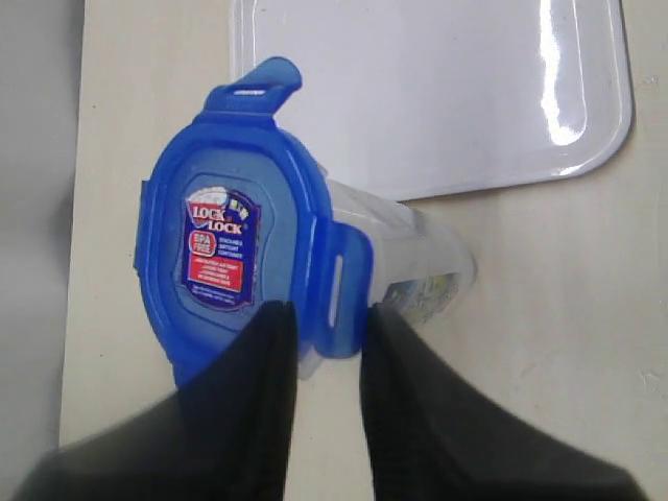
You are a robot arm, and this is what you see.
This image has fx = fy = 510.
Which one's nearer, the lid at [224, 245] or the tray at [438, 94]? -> The lid
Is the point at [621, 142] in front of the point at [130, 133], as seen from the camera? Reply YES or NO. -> YES
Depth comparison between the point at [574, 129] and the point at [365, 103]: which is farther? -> The point at [365, 103]
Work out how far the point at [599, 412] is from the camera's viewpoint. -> 25.5 cm
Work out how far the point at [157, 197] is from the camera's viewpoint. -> 17.8 cm
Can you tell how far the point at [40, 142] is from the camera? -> 51.5 cm
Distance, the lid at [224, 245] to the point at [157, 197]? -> 3.8 cm
